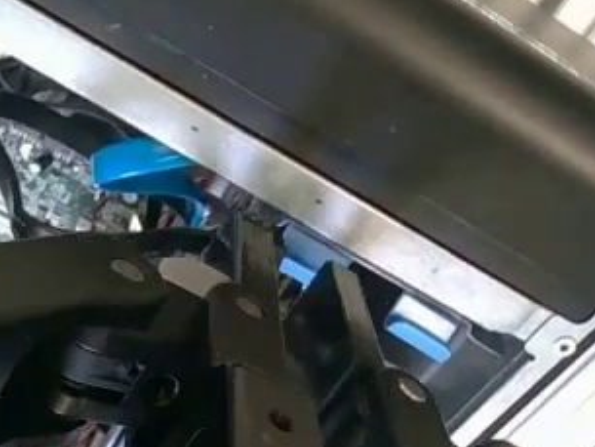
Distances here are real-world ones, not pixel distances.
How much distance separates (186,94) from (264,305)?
4.8 cm

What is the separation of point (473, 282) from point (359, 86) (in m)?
0.047

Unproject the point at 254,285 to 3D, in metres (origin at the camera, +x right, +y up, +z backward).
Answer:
(-0.007, -0.011, -0.129)

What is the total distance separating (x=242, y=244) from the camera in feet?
0.466

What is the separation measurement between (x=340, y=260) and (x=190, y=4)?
0.224 ft

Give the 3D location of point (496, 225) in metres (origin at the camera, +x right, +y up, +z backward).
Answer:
(0.039, -0.001, -0.154)

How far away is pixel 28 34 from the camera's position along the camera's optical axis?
146mm

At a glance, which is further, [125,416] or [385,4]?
[385,4]

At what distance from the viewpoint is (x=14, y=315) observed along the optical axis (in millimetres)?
92

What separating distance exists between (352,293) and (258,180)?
0.029 meters

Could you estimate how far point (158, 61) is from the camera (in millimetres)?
146

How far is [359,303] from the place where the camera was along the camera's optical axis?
0.148 m

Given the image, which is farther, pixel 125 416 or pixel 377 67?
pixel 377 67

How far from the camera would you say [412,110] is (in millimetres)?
146

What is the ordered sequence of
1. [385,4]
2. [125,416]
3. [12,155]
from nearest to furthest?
1. [125,416]
2. [385,4]
3. [12,155]

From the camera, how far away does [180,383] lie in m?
0.111

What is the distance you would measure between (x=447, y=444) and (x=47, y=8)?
0.104 m

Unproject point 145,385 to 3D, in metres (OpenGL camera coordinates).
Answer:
(-0.023, -0.024, -0.113)

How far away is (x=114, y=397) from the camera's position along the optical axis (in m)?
0.111

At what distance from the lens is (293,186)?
15.5 cm

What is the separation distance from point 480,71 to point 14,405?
0.099m

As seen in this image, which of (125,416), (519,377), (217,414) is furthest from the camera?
(519,377)

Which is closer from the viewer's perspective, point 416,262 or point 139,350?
point 139,350
